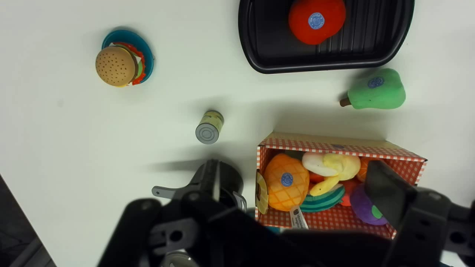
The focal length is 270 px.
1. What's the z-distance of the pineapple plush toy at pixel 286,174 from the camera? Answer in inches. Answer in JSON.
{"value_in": 17.9}
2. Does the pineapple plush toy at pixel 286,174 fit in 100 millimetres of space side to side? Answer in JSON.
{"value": true}
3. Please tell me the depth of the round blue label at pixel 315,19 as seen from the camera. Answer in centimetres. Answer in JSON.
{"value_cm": 37.0}
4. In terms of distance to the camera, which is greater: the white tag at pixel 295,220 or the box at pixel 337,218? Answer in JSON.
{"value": "box"}
